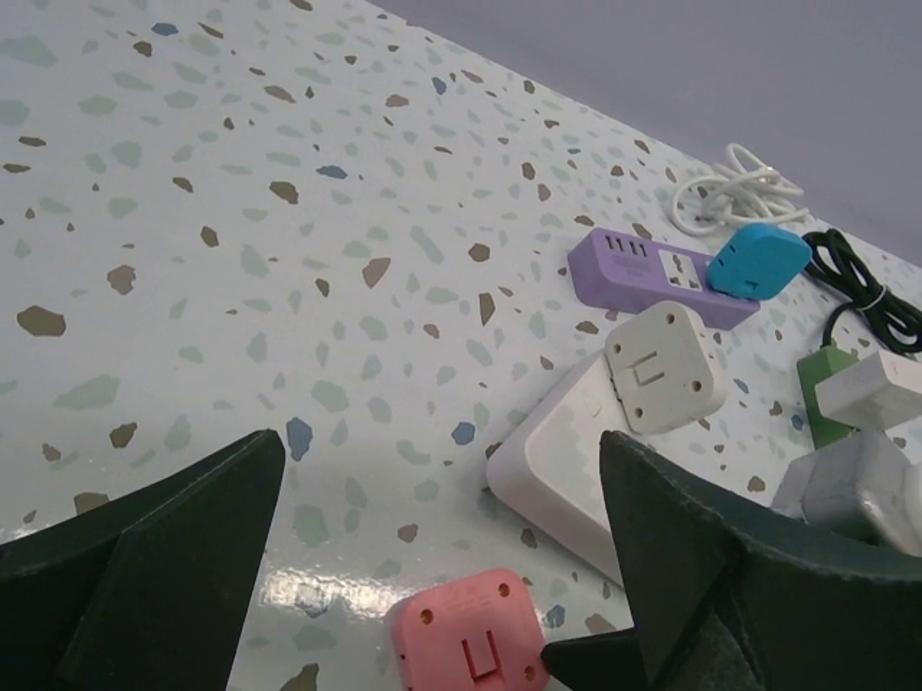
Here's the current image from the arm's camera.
(1) Sideways direction to move the gripper toward the green power strip?
Solution: right
(2) Looking at the image, is the white socket block seen at (875, 395) to the left or to the right of the gripper's fingertips?
Solution: right
(3) Getting the white socket block seen at (875, 395) to the pale pink adapter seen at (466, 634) means moving it which way on screen, right or left?
Solution: left
(4) Which direction on screen, down or up, brings the white socket block seen at (875, 395) to the pale pink adapter?
Solution: down
(5) Relative to the photo, should the pale pink adapter be pushed down or up so it arrives at the green power strip?
Solution: up
(6) In comparison to the pale pink adapter, how is the green power strip placed relative to the camera: closer or farther?
Solution: farther
(7) In terms of distance from the camera, is the white socket block seen at (875, 395) closer or farther than the pale pink adapter?
Solution: farther
